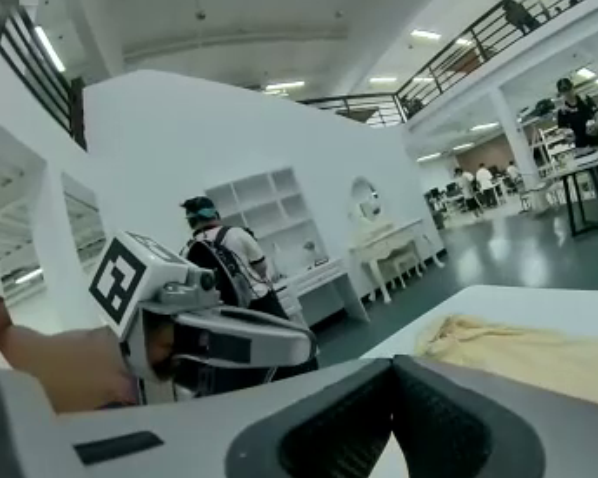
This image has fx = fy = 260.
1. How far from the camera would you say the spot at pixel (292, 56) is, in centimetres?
roughly 669.6 centimetres
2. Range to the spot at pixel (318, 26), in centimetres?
roughly 574.5 centimetres
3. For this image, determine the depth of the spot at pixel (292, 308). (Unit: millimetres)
roughly 2300 millimetres
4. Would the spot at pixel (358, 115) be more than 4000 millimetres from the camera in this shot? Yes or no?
yes
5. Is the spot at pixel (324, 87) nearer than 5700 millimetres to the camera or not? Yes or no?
no
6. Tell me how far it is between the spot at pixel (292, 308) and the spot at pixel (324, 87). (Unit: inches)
roughly 322.9 inches
